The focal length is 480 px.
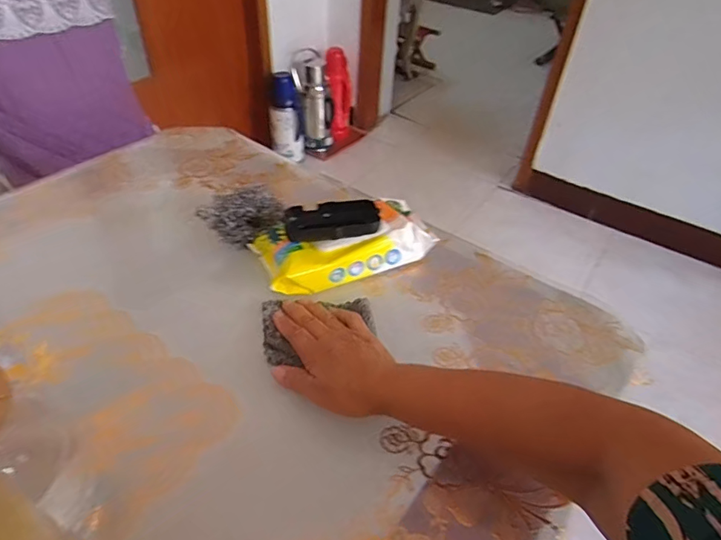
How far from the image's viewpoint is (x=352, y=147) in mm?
2321

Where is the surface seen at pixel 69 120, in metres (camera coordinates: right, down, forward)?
(-0.709, -0.365, 1.180)

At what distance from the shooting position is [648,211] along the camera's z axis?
183.3 centimetres

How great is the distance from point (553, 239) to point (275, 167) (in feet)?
4.905

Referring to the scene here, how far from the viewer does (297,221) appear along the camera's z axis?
1.838ft

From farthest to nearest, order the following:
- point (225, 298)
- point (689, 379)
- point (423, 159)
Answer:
1. point (423, 159)
2. point (689, 379)
3. point (225, 298)

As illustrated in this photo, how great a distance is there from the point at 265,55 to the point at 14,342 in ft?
5.549

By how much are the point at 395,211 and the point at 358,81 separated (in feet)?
5.920

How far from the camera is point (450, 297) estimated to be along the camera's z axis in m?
0.569

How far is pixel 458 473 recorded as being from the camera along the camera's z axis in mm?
419

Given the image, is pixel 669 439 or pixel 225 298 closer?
pixel 669 439

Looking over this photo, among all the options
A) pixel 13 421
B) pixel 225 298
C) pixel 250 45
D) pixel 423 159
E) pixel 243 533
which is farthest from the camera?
pixel 423 159

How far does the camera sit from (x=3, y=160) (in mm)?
1133

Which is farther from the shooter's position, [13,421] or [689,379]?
[689,379]

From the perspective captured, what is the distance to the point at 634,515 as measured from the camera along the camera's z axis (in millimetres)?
290

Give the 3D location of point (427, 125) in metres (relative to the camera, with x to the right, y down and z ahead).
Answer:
(0.311, -0.672, 2.256)

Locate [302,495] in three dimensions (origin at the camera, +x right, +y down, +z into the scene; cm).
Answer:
(-4.8, 18.5, 39.7)

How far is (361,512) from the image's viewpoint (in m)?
0.389

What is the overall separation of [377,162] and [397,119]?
272mm

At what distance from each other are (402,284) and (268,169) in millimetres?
313

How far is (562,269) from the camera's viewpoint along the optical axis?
193.6 centimetres

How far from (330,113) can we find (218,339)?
1734 mm

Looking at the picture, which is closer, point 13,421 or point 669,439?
point 669,439
